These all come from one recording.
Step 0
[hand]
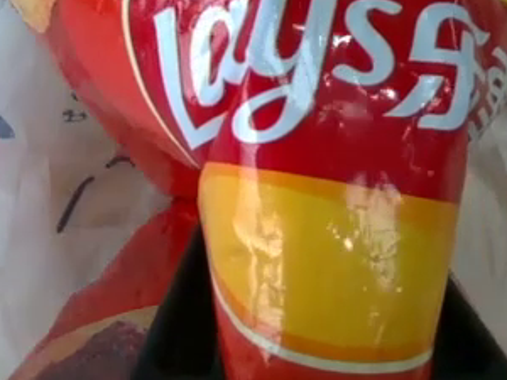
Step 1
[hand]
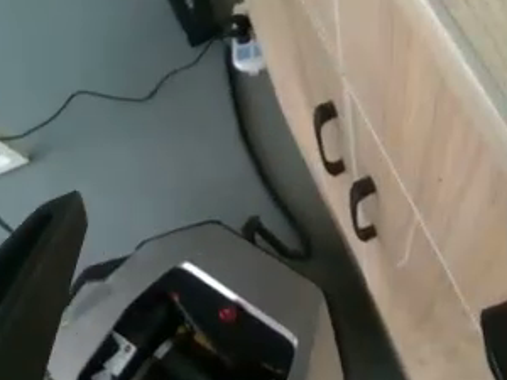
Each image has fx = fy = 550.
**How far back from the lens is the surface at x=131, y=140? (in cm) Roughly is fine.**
124

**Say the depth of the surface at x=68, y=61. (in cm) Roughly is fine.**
133

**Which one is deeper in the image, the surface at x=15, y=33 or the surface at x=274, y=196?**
surface at x=15, y=33

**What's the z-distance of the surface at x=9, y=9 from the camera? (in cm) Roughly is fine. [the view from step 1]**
140

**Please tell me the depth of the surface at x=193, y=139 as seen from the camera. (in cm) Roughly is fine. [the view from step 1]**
122

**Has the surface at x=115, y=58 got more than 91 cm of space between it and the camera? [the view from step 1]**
Yes.

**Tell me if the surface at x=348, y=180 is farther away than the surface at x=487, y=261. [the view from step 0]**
No.

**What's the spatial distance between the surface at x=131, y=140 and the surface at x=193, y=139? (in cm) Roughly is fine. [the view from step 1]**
14

